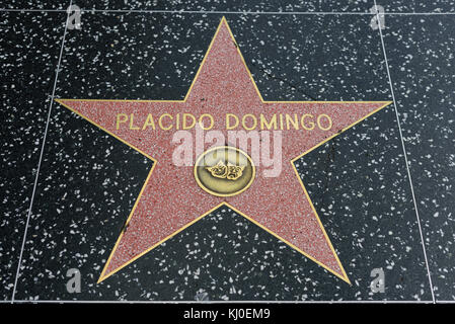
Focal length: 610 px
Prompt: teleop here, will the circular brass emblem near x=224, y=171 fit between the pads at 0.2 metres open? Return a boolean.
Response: True

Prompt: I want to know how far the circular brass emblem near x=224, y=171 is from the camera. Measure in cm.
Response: 160.0 centimetres

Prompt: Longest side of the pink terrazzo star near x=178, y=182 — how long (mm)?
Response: 861 millimetres

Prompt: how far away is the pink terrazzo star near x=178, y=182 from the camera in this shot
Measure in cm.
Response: 159.0 centimetres

